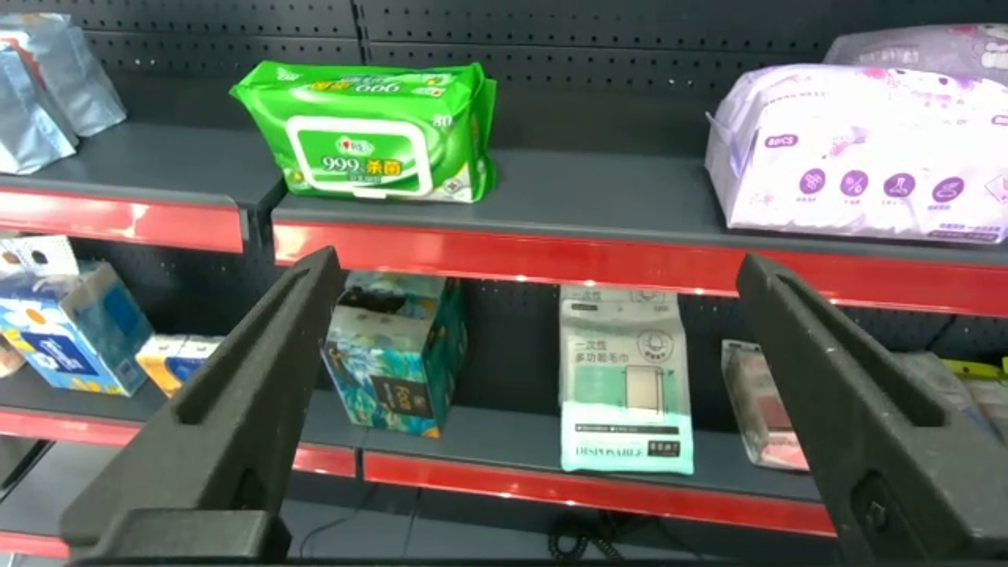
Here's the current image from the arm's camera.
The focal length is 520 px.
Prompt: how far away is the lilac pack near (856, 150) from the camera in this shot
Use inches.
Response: The depth is 14.5in.

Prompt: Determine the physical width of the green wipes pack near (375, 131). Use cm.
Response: About 10.8cm across.

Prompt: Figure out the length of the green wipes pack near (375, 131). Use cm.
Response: 18.3cm or so.

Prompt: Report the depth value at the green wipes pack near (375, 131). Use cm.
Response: It's about 39.7cm away.

